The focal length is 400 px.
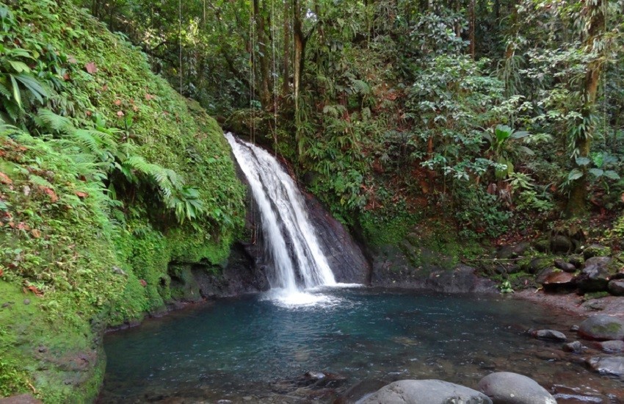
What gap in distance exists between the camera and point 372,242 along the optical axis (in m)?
11.8

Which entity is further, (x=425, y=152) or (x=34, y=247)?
(x=425, y=152)

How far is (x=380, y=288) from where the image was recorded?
10609mm

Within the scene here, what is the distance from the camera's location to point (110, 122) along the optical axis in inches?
289

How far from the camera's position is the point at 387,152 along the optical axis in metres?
12.8

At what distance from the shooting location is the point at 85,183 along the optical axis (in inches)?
211

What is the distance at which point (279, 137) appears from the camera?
43.3ft

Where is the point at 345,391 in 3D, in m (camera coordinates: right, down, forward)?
(0.39, 2.20, 4.61)

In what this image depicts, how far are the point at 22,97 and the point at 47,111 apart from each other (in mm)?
340

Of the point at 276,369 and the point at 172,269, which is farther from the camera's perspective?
the point at 172,269

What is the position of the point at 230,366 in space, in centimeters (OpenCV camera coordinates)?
(-109, 221, 531)

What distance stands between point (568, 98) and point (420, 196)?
462cm

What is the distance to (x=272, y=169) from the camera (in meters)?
12.2

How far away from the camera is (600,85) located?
458 inches

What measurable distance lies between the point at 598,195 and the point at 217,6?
14.9 meters

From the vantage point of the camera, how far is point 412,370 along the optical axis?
5203mm

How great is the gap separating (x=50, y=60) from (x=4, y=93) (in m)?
1.47

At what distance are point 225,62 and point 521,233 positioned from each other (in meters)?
13.2

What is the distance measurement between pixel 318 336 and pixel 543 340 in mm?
3620

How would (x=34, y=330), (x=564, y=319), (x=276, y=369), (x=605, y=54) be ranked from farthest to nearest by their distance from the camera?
(x=605, y=54) > (x=564, y=319) > (x=276, y=369) > (x=34, y=330)

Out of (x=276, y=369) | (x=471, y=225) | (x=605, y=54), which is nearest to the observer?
(x=276, y=369)

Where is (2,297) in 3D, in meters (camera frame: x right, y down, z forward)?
(-2.78, 0.86, 3.56)

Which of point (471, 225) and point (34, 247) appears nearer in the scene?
point (34, 247)
